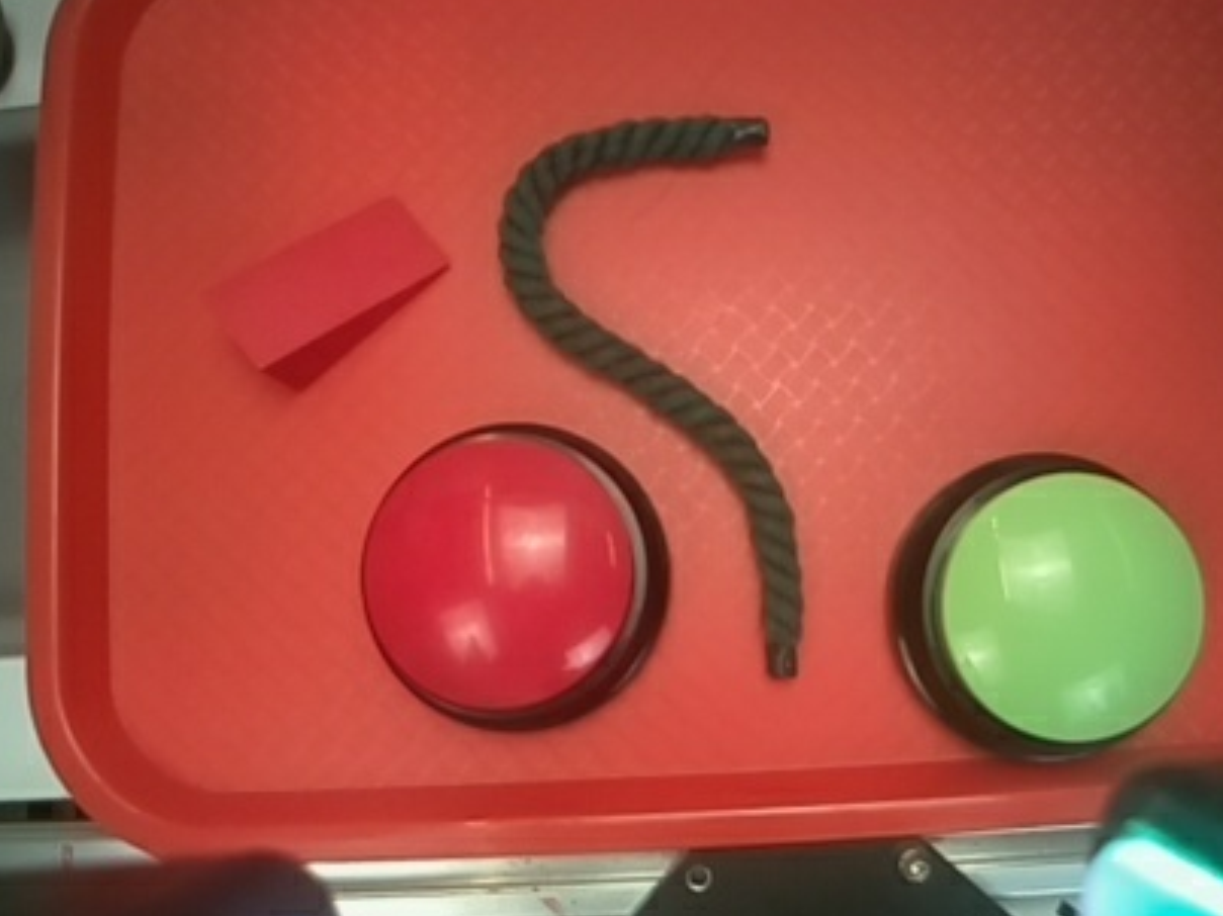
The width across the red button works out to 83 millimetres.
